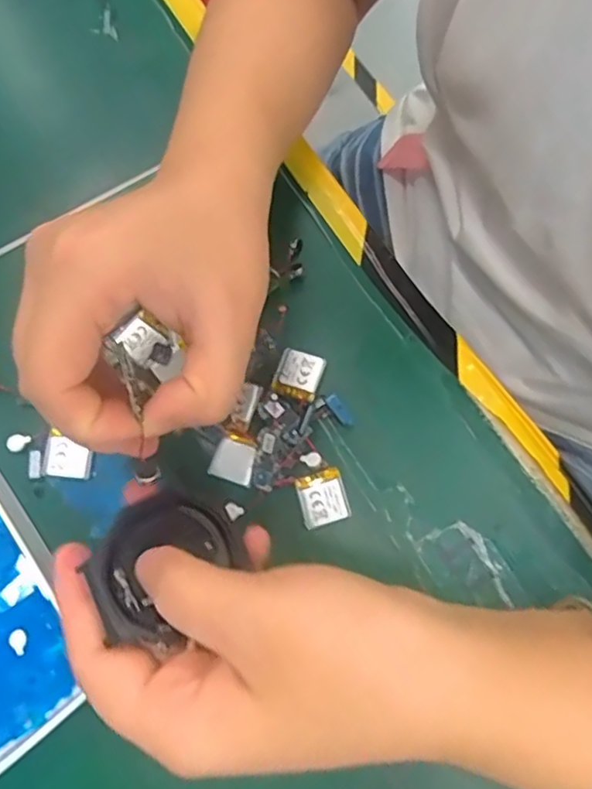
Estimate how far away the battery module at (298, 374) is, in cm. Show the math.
Opposite edges: (305, 352), (290, 398)
Actual size ≈ 2.3 cm
Size in the image = √((305 − 290)² + (398 − 352)²) = 48 px
Focal length ≈ 610 px
Distance from the camera = focal length × actual size ÷ size in the image = 610 × 2.3 ÷ 48 = 29.2 cm
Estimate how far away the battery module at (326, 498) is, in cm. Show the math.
Opposite edges: (314, 472), (330, 524)
Actual size ≈ 2.5 cm
Size in the image = √((330 − 314)² + (524 − 472)²) = 54 px
Distance from the camera = focal length × actual size ÷ size in the image = 610 × 2.5 ÷ 54 = 28.2 cm
